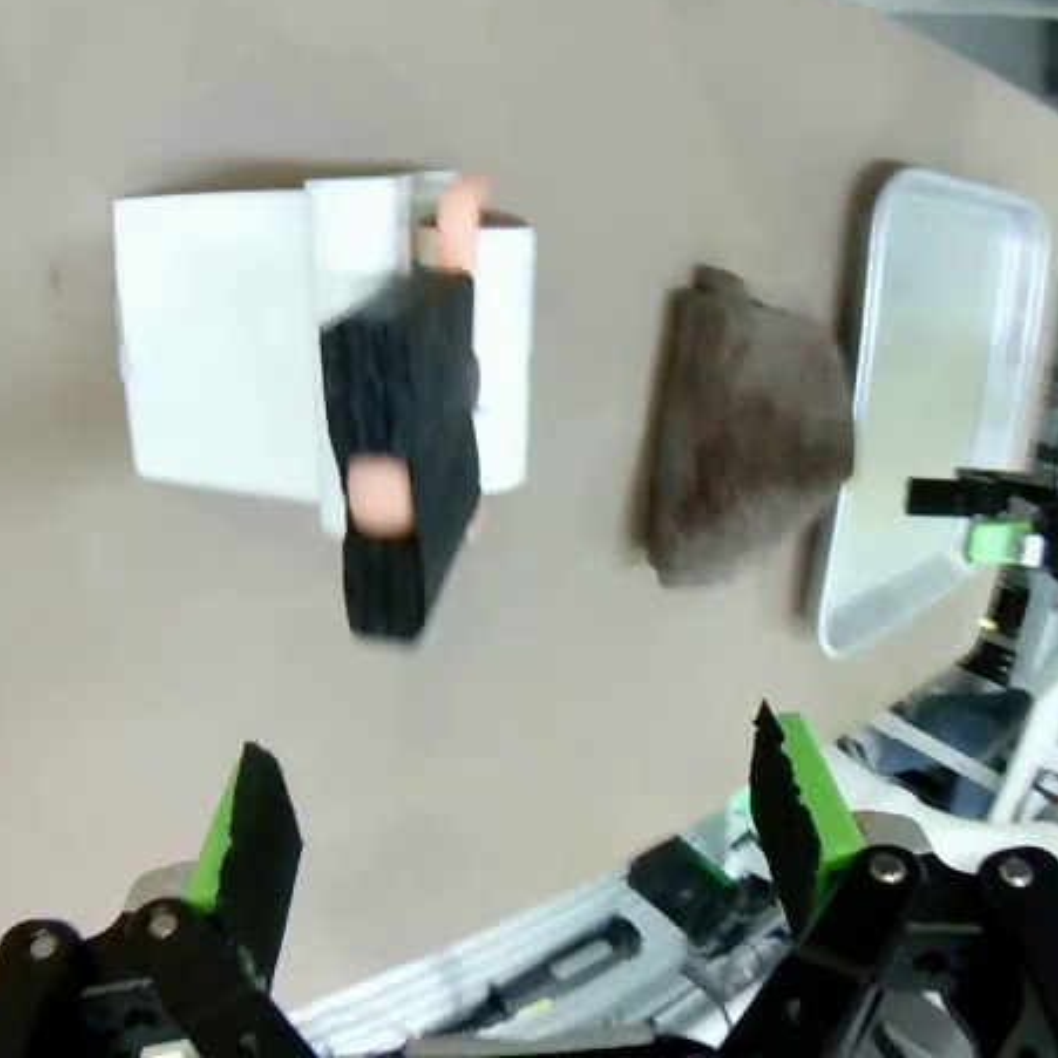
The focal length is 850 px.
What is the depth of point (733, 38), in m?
0.38
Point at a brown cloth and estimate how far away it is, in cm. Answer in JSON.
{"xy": [758, 407], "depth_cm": 45.1}
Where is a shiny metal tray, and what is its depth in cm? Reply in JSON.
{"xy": [951, 367], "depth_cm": 63.3}
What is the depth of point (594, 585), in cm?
46.4
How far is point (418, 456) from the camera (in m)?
0.19
